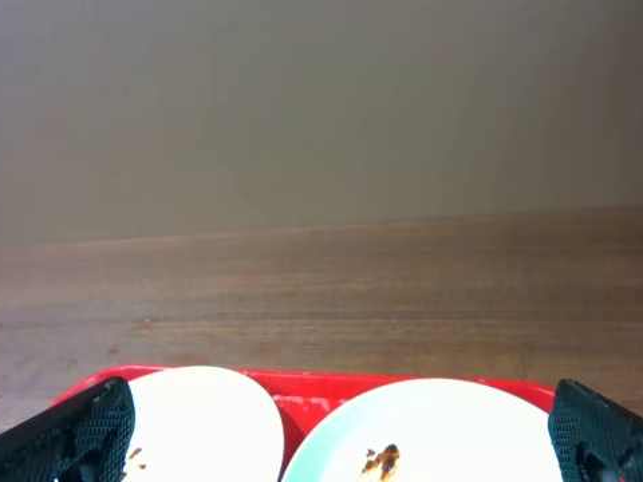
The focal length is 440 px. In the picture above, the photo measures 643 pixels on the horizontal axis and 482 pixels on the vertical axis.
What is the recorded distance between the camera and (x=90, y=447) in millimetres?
82

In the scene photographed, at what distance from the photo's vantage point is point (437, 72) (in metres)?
0.530

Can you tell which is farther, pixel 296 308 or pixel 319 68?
pixel 319 68

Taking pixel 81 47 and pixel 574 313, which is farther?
pixel 81 47

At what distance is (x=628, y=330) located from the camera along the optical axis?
0.351 meters

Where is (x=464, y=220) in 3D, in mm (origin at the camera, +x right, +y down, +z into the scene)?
(196, -29, 588)

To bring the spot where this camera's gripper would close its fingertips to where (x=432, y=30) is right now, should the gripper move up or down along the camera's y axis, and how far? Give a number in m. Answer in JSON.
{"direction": "up", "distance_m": 0.286}

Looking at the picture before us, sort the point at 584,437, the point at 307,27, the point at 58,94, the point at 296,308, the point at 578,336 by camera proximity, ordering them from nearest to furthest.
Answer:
1. the point at 584,437
2. the point at 578,336
3. the point at 296,308
4. the point at 307,27
5. the point at 58,94

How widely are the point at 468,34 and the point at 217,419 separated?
488 millimetres

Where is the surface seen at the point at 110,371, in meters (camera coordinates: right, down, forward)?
(-0.190, 0.118, 0.400)

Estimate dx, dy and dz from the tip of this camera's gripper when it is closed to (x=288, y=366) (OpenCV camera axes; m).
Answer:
(-0.033, 0.075, 0.287)

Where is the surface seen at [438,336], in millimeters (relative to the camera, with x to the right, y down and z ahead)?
(105, 86, 384)

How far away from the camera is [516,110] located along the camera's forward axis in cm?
53.2

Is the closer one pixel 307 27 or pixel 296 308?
pixel 296 308

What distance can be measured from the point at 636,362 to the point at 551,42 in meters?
0.371

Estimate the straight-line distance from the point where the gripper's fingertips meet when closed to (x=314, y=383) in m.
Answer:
0.256

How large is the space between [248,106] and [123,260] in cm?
28.7

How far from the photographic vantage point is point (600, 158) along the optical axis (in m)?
0.539

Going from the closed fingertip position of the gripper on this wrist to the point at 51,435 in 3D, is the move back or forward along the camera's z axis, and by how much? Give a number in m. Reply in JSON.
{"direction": "back", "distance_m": 0.024}

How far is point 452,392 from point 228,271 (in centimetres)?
34.6

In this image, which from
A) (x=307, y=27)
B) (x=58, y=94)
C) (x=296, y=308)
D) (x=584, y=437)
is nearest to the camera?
(x=584, y=437)

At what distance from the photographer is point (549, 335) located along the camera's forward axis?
361mm

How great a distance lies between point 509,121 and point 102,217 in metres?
0.625

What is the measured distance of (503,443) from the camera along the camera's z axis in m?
0.263

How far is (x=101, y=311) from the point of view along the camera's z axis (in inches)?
20.45

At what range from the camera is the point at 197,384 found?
0.344 m

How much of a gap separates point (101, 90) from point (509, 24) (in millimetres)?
542
